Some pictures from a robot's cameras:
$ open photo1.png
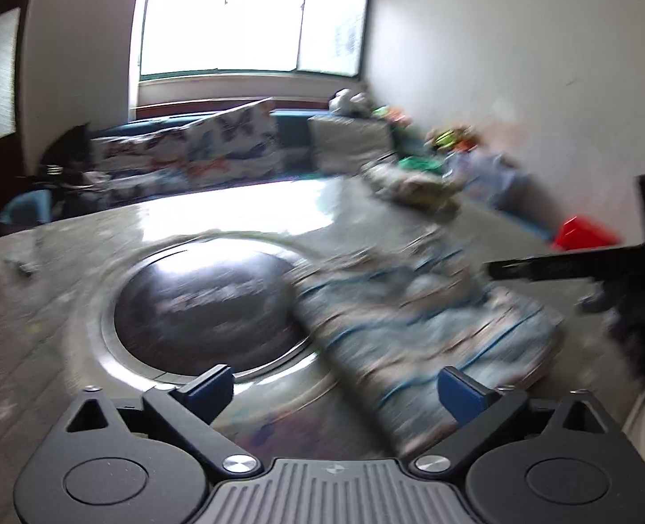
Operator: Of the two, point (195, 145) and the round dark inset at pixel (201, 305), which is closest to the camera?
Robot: The round dark inset at pixel (201, 305)
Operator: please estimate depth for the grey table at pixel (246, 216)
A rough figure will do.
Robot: 0.5 metres
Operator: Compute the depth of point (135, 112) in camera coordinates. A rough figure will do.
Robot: 1.8 metres
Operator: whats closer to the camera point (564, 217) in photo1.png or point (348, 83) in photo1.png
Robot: Point (564, 217) in photo1.png
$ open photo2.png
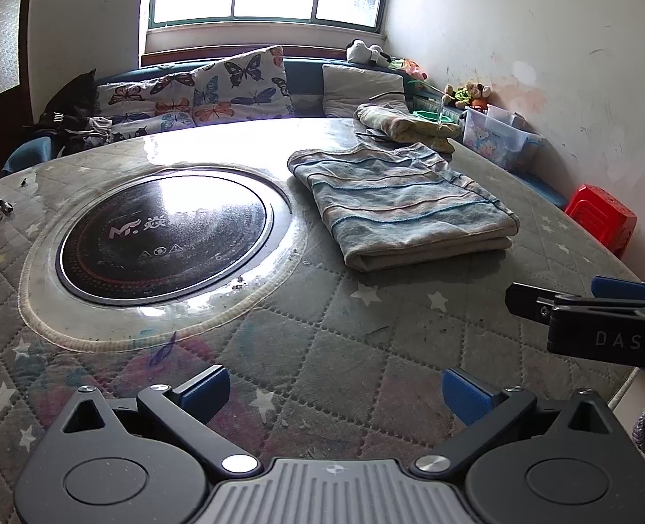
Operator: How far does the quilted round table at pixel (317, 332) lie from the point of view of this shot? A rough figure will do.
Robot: 0.2 metres
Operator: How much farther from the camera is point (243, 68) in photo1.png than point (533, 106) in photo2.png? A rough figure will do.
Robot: 1.0 metres
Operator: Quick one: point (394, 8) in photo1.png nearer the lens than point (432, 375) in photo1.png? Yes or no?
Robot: No
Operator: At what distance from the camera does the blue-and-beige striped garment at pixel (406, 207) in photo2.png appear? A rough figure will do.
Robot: 0.3 metres
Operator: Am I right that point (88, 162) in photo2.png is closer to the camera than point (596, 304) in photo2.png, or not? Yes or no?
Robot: No
